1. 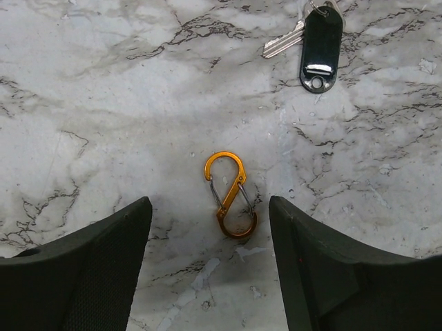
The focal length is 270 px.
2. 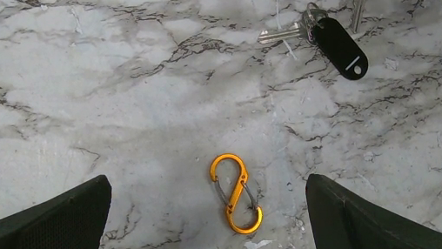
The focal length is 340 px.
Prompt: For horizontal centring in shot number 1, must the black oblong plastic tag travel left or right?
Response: left

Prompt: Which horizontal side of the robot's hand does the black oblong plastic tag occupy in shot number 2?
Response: right

